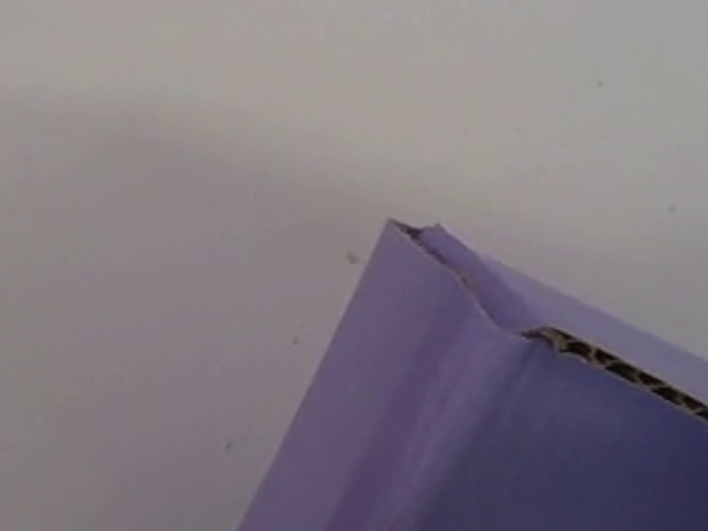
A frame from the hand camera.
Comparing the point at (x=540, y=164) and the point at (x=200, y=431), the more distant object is the point at (x=540, y=164).
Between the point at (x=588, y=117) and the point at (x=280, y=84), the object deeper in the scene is the point at (x=588, y=117).
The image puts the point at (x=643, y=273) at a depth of 8.3 in.
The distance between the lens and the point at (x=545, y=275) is 7.9 in.
